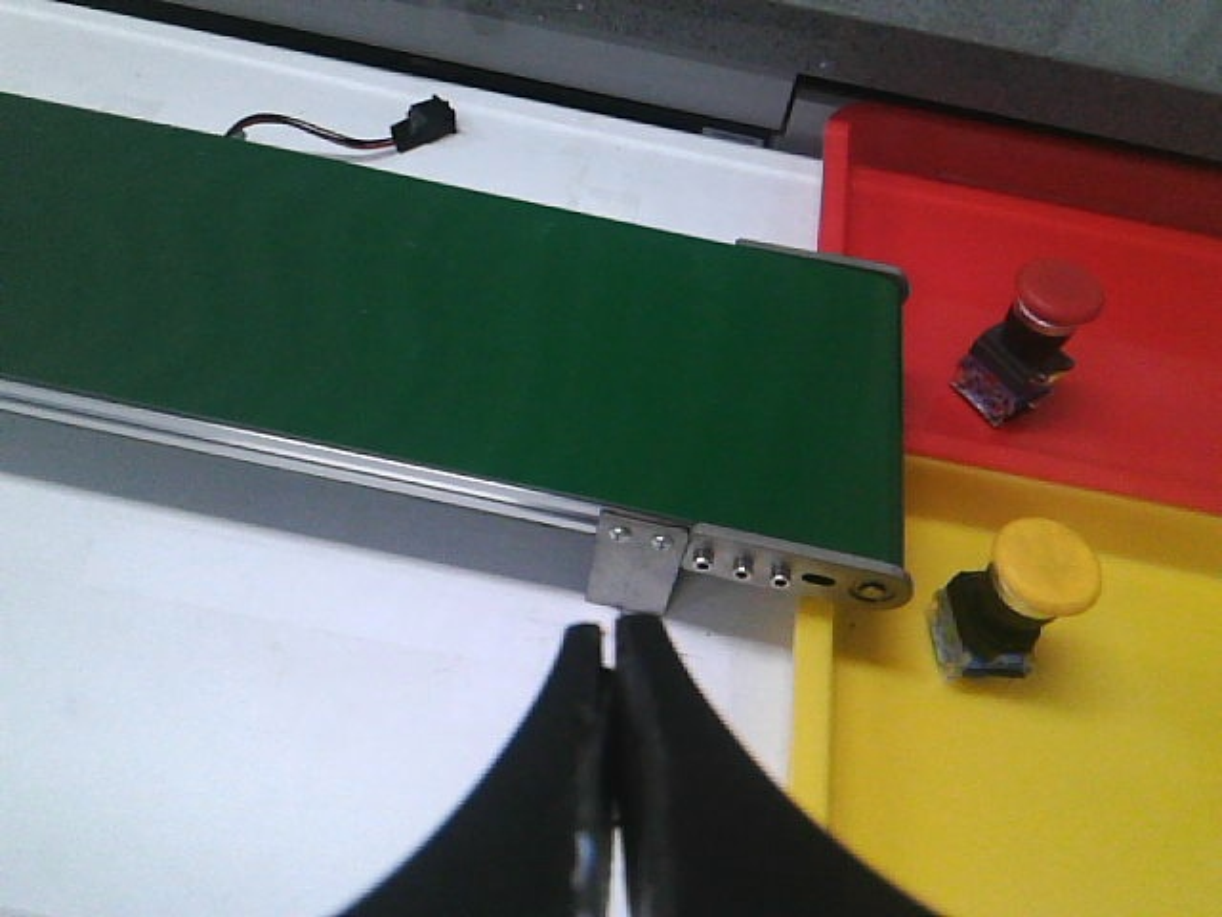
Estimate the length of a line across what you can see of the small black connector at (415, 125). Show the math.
Actual size ≈ 3.8 cm
Edges: (392, 135), (453, 111)
Size in pixels = √((453 − 392)² + (135 − 111)²) = 66 px
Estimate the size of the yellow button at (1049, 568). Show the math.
Actual size ≈ 3.6 cm
Edges: (993, 568), (1098, 568)
Size in pixels = 1098 − 993 = 105 px
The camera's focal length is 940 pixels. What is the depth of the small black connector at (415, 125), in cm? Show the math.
Distance = focal length × actual size / size in pixels = 940 × 3.8 / 66 = 54.1 cm
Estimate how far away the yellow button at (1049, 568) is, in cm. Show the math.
Distance = focal length × actual size / size in pixels = 940 × 3.6 / 105 = 32.2 cm
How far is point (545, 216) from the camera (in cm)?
41.7
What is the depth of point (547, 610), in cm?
38.5
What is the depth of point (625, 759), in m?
0.089
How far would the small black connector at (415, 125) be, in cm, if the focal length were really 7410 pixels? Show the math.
Distance = focal length × actual size / size in pixels = 7410 × 3.8 / 66 = 426.6 cm
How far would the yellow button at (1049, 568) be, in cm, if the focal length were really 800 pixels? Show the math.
Distance = focal length × actual size / size in pixels = 800 × 3.6 / 105 = 27.4 cm
